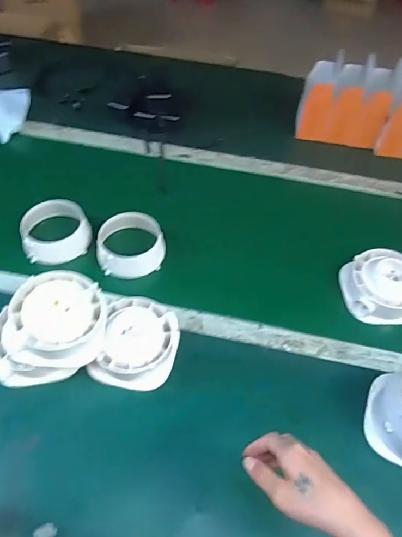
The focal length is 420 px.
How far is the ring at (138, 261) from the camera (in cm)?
78.9
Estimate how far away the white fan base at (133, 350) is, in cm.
66.4
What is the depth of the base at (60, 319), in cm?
62.7
